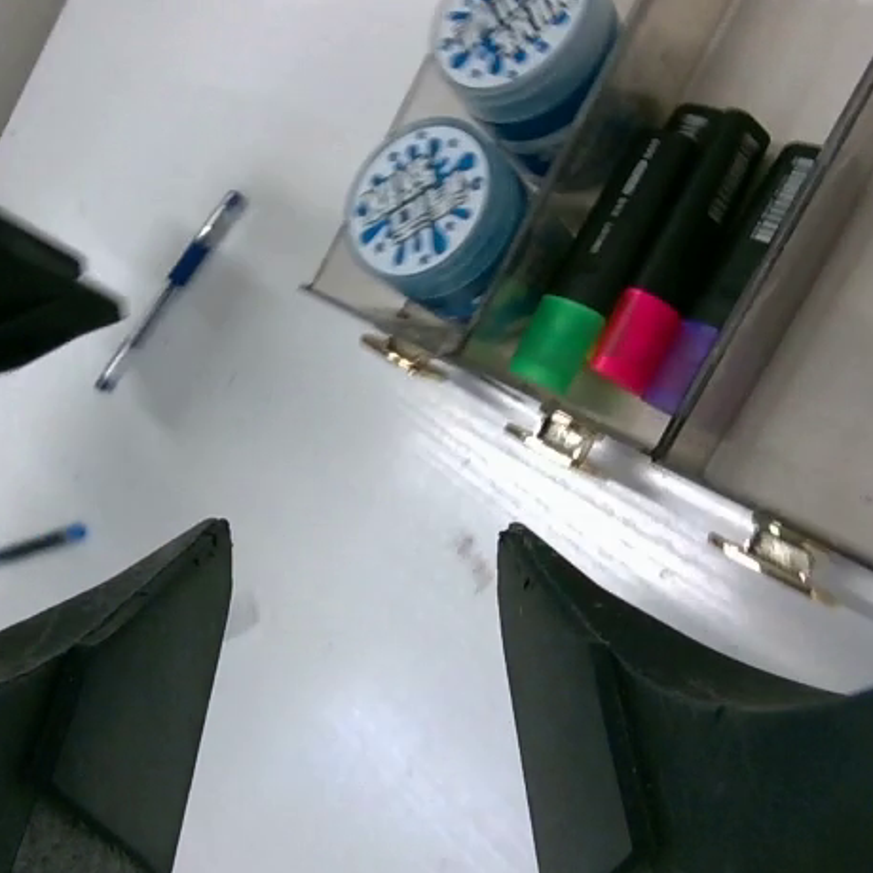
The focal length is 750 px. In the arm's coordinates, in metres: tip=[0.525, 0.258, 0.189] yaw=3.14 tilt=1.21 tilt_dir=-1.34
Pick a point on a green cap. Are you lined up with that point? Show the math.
Green cap: at (566, 329)
Spot straight below the gripper: (600, 592)
Gap right in the image: about 0.006 m, ignoring height (the point only appears left of the landing spot because of the viewpoint)
Gap up in the image: about 0.091 m
Image right, in the arm's axes = (cos(yaw), sin(yaw)) = (cos(3.14), sin(3.14)) = (-1.000, 0.002)
Image up, in the arm's axes = (-sin(yaw), cos(yaw)) = (-0.002, -1.000)
Move = gap right * image right + gap up * image up = 0.006 * (-1.000, 0.002) + 0.091 * (-0.002, -1.000) = (-0.006, -0.091) m
Goal = tip + move = (0.525, 0.258) + (-0.006, -0.091) = (0.519, 0.167) m
Length of the move = sqrt((-0.006)^2 + (-0.091)^2) = 0.091 m
Lined up (within 0.02 m)? 0.091 >= 0.02, so no
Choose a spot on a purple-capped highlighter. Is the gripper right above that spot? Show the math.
Purple-capped highlighter: at (746, 238)
Spot straight below the gripper: (600, 592)
Gap right in the image: about 0.068 m
Gap up in the image: about 0.118 m
Image right, in the arm's axes = (cos(yaw), sin(yaw)) = (cos(3.14), sin(3.14)) = (-1.000, 0.002)
Image up, in the arm's axes = (-sin(yaw), cos(yaw)) = (-0.002, -1.000)
Move = gap right * image right + gap up * image up = 0.068 * (-1.000, 0.002) + 0.118 * (-0.002, -1.000) = (-0.068, -0.118) m
Goal = tip + move = (0.525, 0.258) + (-0.068, -0.118) = (0.457, 0.140) m
Length of the move = sqrt((-0.068)^2 + (-0.118)^2) = 0.136 m
Lined up (within 0.02 m)? 0.136 >= 0.02, so no
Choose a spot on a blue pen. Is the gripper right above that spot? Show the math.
Blue pen: at (228, 211)
Spot straight below the gripper: (600, 592)
Gap right in the image: about -0.200 m
Gap up in the image: about 0.226 m
Image right, in the arm's axes = (cos(yaw), sin(yaw)) = (cos(3.14), sin(3.14)) = (-1.000, 0.002)
Image up, in the arm's axes = (-sin(yaw), cos(yaw)) = (-0.002, -1.000)
Move = gap right * image right + gap up * image up = -0.200 * (-1.000, 0.002) + 0.226 * (-0.002, -1.000) = (0.200, -0.226) m
Goal = tip + move = (0.525, 0.258) + (0.200, -0.226) = (0.725, 0.032) m
Length of the move = sqrt(0.200^2 + (-0.226)^2) = 0.302 m
Lined up (within 0.02 m)? 0.302 >= 0.02, so no
